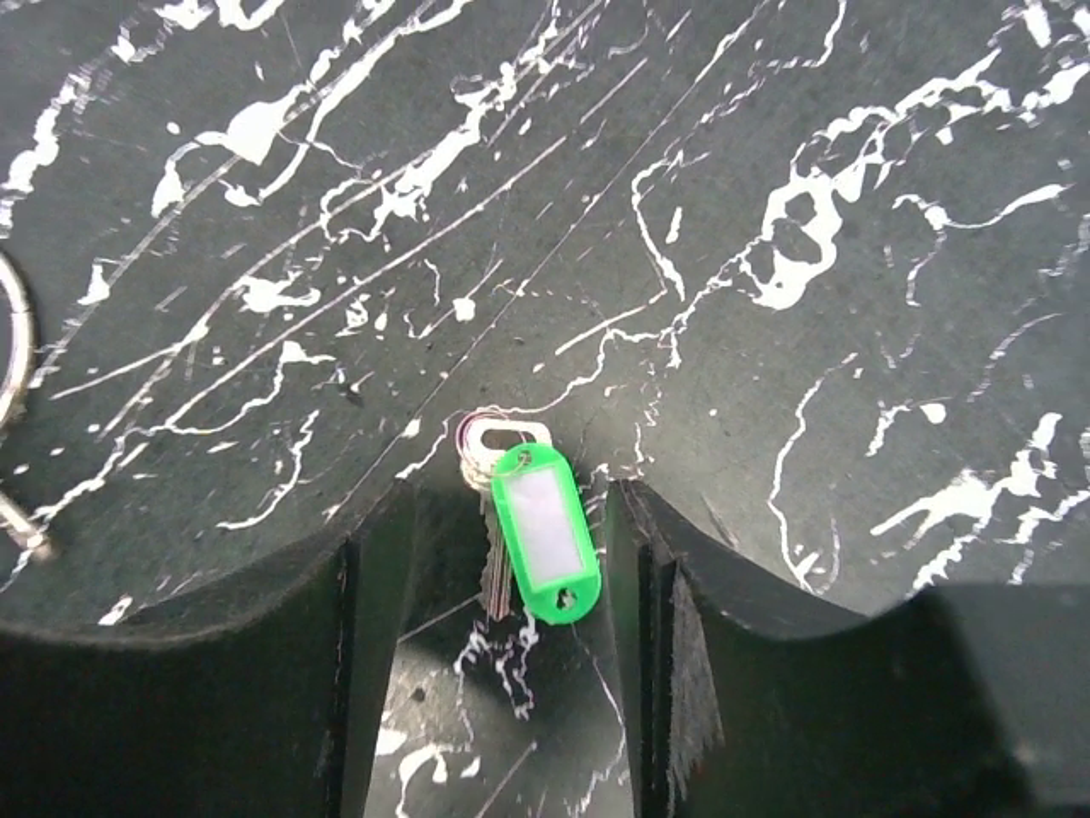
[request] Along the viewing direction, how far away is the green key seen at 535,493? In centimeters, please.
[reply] ~17.8 centimeters
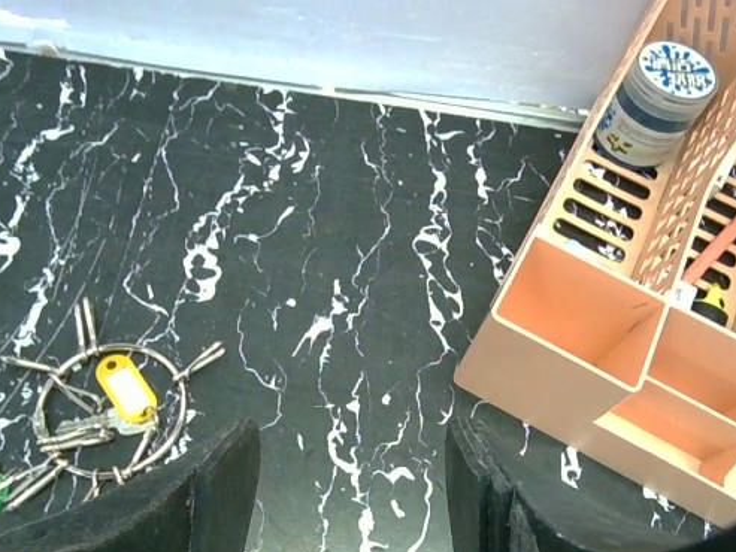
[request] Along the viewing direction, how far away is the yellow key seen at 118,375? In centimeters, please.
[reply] ~34.7 centimeters
